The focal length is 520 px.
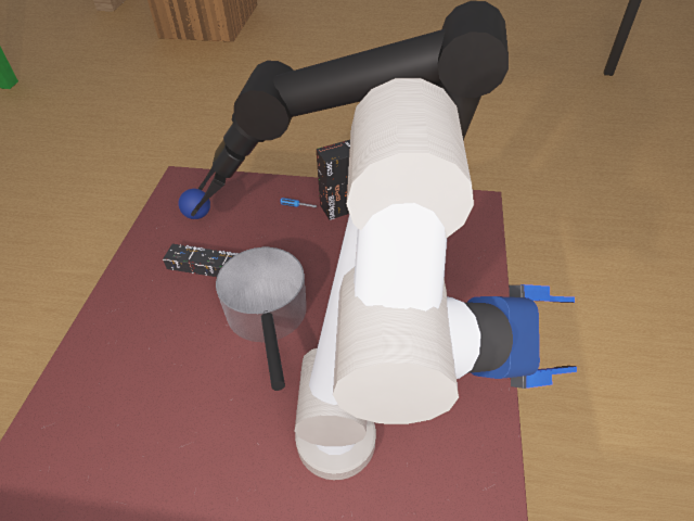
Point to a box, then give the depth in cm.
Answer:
[195,259], 113.1 cm

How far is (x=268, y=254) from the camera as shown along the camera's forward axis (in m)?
1.080

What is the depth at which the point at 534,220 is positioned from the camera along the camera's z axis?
2.129 meters

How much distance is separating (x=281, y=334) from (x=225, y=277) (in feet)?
0.534

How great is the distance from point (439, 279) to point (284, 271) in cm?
69.9

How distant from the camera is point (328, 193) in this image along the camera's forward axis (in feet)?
3.932

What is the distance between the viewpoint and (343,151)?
1.162 m

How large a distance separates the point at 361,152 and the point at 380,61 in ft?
1.504

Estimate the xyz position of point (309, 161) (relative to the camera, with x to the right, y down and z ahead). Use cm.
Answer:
(-17.4, -46.0, 242.8)

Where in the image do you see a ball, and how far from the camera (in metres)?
(192, 202), 1.097 metres

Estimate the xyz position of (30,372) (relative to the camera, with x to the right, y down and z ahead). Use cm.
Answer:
(-102.0, 36.2, 169.0)

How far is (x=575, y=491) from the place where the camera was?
1411 mm

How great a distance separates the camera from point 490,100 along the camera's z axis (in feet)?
9.051

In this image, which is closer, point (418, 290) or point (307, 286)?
point (418, 290)

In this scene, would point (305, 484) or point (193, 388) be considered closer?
point (305, 484)

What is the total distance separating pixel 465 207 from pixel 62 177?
2.423m

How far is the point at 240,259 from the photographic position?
1.066 metres

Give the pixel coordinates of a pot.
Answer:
(259, 292)

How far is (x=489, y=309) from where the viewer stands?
20.14 inches
